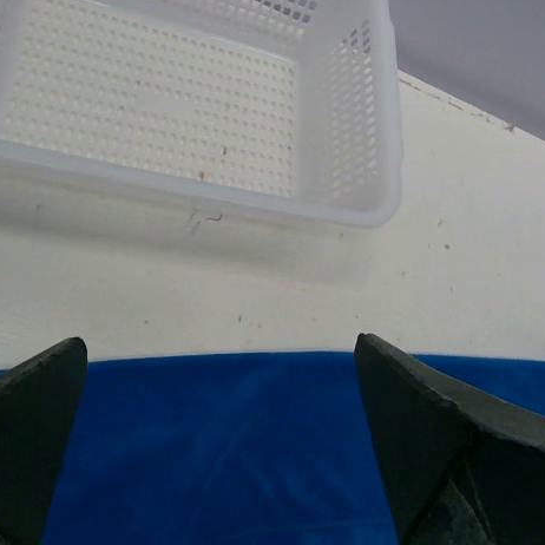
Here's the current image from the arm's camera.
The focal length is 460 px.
> What is the forward (approach-axis) distance from the jaw tips to the blue cloth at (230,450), in centimeters? A rough figure will do. Tell me briefly.
Approximately 5 cm.
